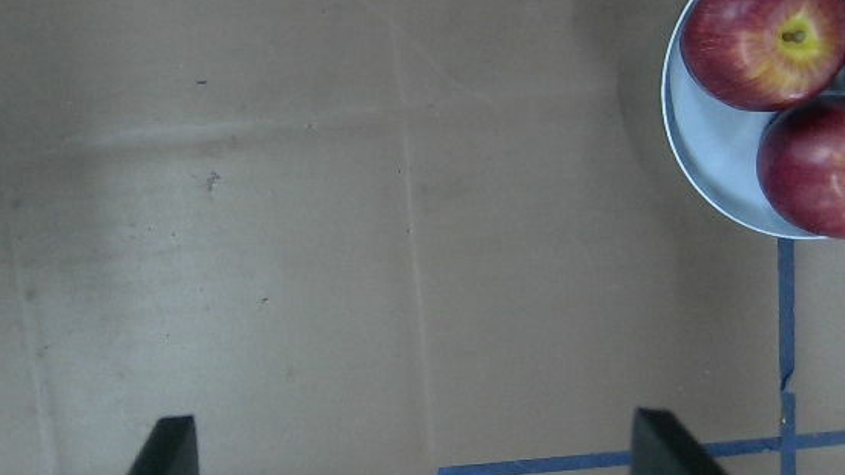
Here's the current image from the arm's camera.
Between saying the apple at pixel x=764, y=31 is on the photo's right and saying it is on the photo's left, which is accurate, the second or the first?
the first
To make more packing room between the gripper and the apple, which direction should the apple be pushed, as seen from the camera, left or right?
right
